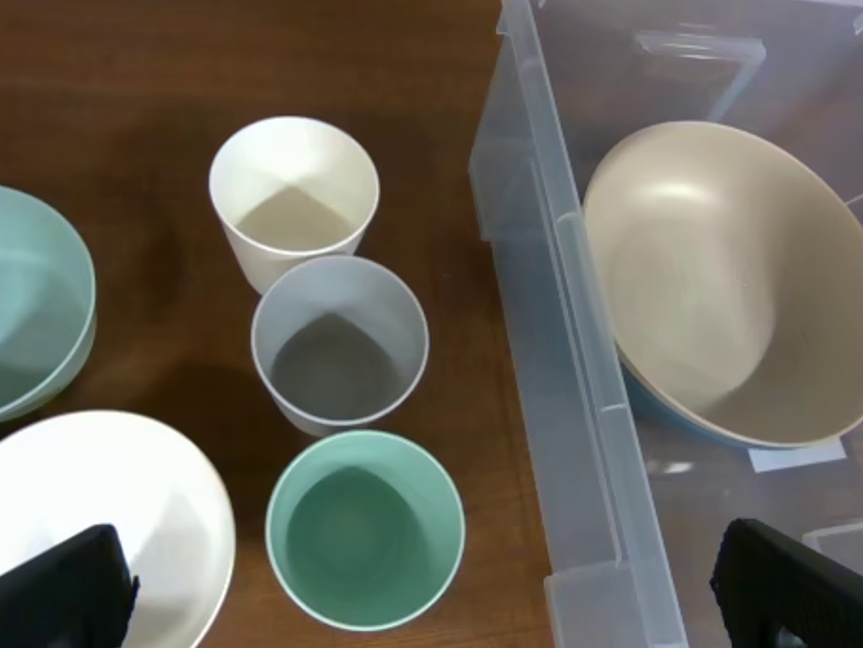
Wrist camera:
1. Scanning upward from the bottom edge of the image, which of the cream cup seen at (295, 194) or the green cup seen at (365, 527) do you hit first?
The green cup
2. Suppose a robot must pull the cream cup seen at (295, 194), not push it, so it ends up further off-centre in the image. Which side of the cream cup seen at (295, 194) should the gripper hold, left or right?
Left
